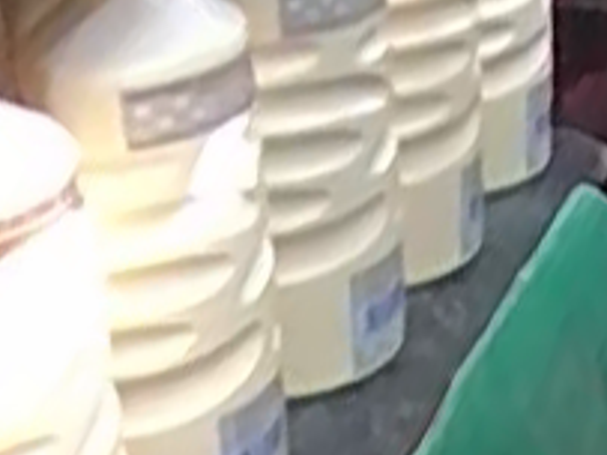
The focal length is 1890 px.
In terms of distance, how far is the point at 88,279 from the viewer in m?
0.518

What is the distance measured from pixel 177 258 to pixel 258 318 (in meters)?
0.045

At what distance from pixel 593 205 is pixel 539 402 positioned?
14.7 cm

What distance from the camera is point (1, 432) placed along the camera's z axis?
483 millimetres

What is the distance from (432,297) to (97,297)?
0.269 m

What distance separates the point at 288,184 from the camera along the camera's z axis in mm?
689

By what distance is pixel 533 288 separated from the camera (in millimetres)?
782

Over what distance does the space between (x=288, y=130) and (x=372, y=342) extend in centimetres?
8.9

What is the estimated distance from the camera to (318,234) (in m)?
0.695

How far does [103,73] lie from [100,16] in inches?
0.67

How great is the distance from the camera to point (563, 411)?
80.4cm

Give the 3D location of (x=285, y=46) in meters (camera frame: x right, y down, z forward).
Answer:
(-0.006, -0.062, 0.651)

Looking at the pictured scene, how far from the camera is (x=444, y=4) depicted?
0.751 m

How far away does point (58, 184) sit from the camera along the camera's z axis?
48.2 cm

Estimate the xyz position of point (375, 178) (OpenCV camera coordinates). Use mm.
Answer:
(26, -18, 693)

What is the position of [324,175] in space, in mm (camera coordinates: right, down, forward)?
(8, -19, 686)

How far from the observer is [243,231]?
594mm
